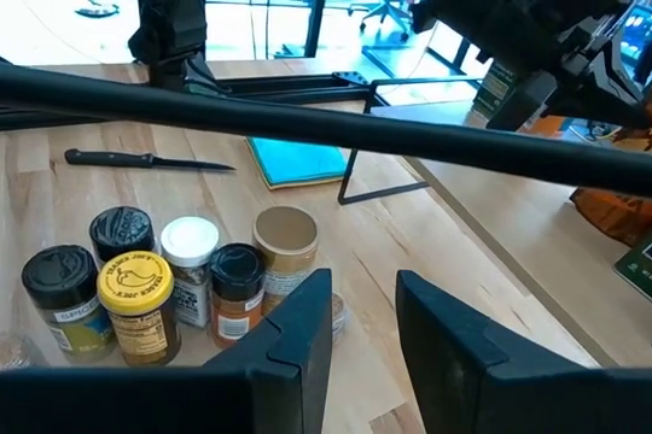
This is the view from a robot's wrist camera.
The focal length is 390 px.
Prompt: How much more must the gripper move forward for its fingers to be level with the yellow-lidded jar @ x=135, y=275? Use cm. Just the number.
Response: 14.9

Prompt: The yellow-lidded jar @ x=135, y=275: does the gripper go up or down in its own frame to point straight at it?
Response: down

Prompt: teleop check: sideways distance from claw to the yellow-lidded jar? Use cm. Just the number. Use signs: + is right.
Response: -14.9

